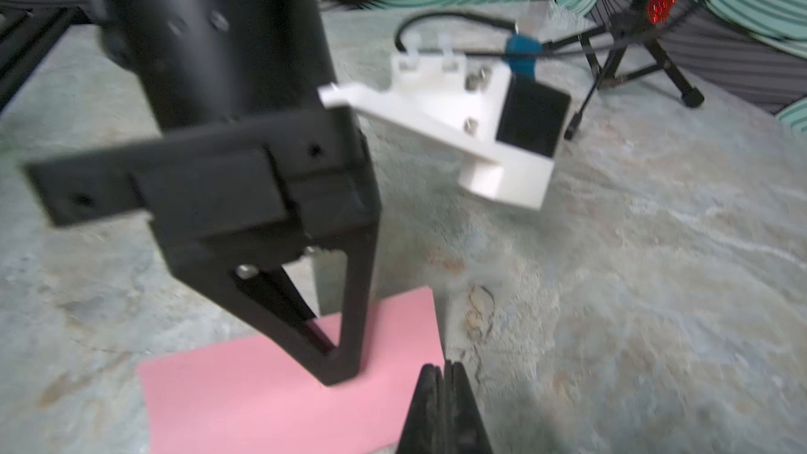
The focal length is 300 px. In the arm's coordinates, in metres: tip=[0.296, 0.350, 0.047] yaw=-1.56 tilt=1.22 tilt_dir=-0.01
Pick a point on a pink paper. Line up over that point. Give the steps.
Pink paper: pixel (247, 424)
Going straight down, the gripper lands at: (432, 423)
Offset right in the image ≈ -0.075 m
Offset up in the image ≈ -0.002 m
Image right, in the arm's axes = (cos(yaw), sin(yaw)) = (cos(-1.56), sin(-1.56)) = (0.011, -1.000)
Image up, in the arm's axes = (-sin(yaw), cos(yaw)) = (1.000, 0.011)
Move = offset right × image right + offset up × image up = -0.075 × (0.011, -1.000) + (-0.002) × (1.000, 0.011) = (-0.003, 0.075) m
Goal = tip + move = (0.296, 0.350) + (-0.003, 0.075) = (0.293, 0.425) m
Distance to move = √((-0.003)² + 0.075²) = 0.075 m
Lined up before the move (within 0.02 m)? 0.075 ≥ 0.02, so no
